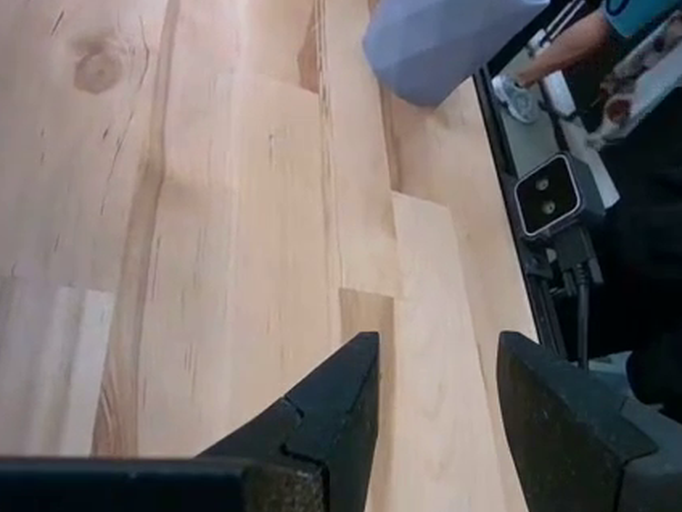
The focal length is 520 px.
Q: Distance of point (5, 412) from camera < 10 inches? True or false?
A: True.
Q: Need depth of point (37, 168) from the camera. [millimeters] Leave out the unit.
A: 213
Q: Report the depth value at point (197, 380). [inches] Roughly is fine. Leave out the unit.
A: 8
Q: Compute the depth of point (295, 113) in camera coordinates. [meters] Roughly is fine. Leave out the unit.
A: 0.30
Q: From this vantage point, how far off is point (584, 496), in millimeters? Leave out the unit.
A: 65
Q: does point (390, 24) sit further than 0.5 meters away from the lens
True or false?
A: False.
